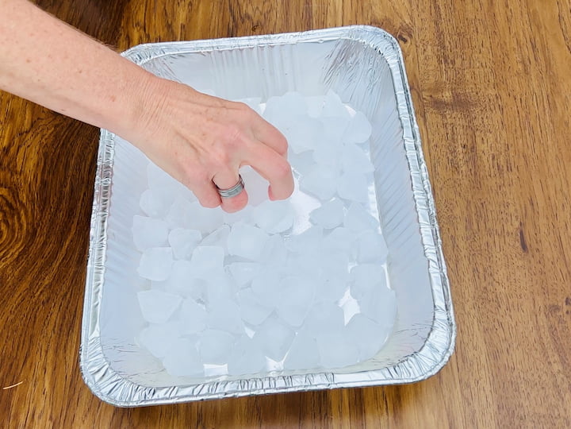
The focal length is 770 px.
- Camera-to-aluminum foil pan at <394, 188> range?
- 635 mm
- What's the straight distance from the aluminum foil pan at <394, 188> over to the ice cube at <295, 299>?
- 125 mm
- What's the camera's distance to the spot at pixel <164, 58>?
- 681 mm
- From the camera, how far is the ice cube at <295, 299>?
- 600 mm
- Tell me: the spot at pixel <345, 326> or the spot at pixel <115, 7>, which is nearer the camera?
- the spot at pixel <345, 326>
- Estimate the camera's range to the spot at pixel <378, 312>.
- 598 mm
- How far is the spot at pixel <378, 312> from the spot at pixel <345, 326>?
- 28 mm
